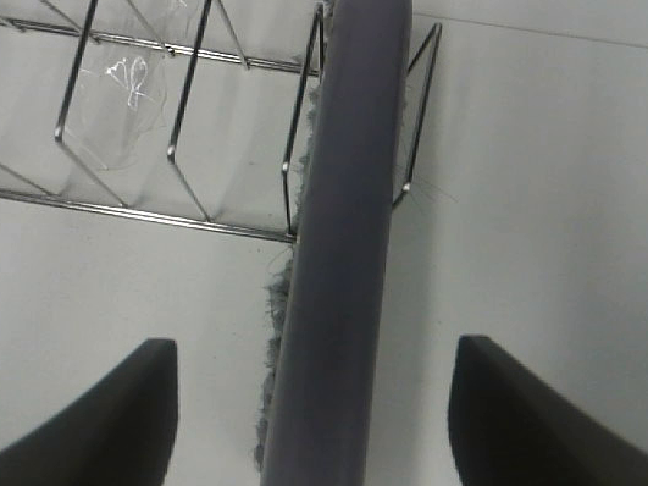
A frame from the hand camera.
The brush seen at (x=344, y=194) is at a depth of 20 centimeters.
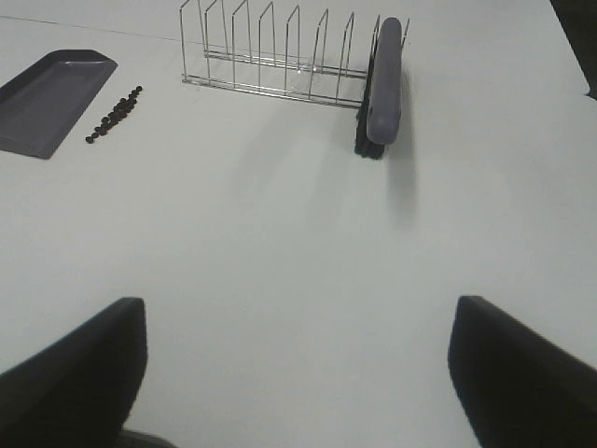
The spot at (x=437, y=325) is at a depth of 40 centimeters.
